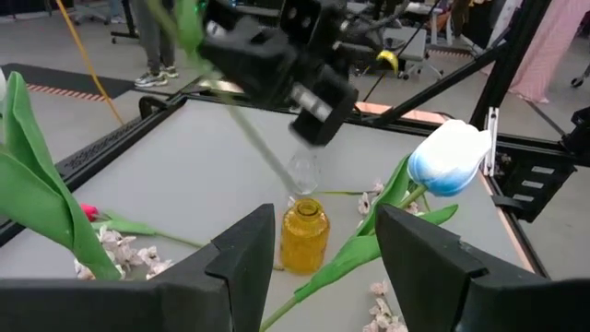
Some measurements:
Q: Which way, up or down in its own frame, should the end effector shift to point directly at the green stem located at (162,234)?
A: down
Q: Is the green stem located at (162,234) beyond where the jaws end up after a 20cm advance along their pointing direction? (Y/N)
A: Y
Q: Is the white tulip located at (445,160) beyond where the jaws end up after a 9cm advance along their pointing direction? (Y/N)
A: N
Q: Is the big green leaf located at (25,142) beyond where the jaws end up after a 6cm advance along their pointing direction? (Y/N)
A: N
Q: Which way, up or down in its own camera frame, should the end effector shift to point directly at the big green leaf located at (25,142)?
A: up
